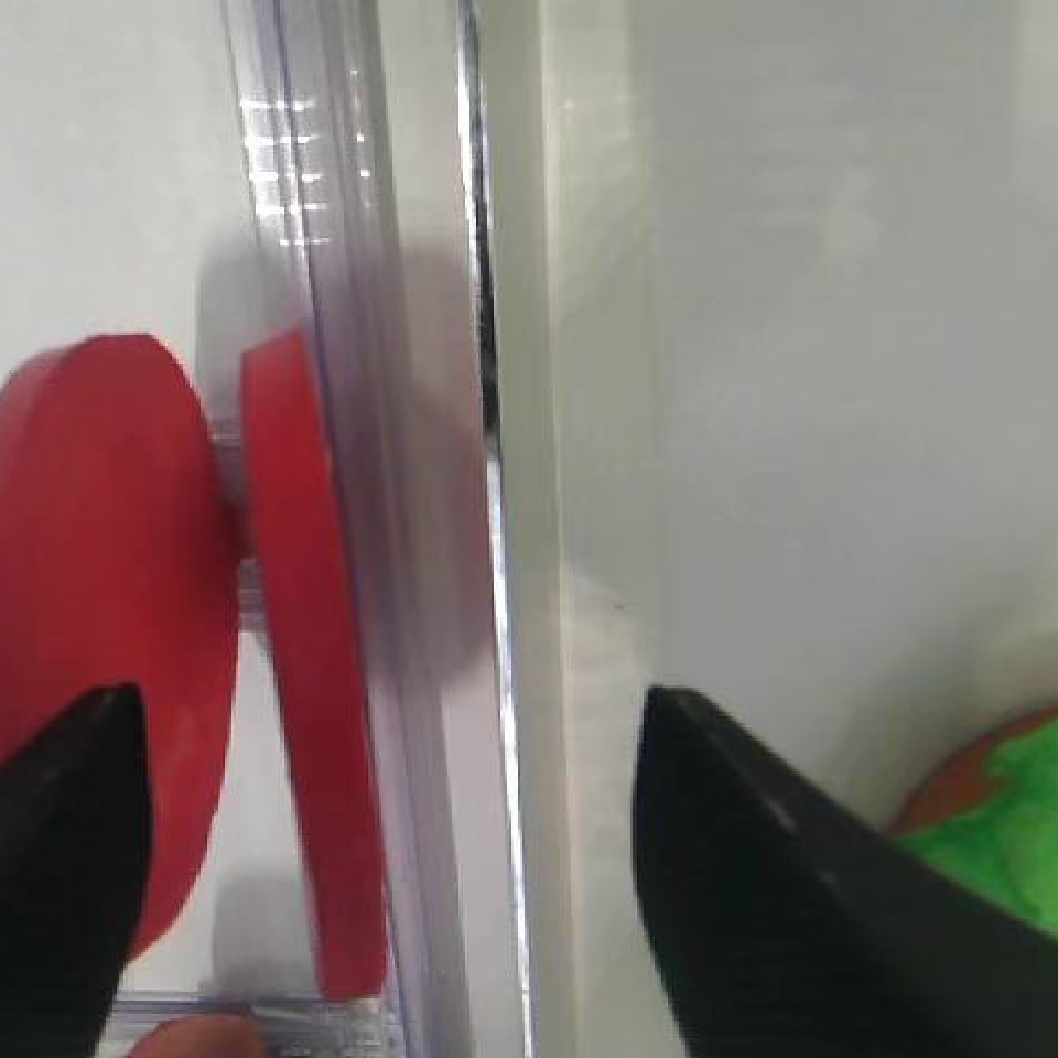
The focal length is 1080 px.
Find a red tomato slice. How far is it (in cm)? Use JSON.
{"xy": [300, 549], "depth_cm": 11.0}
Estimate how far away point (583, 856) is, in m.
0.21
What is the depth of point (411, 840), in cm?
21.1
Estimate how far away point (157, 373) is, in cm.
15.2
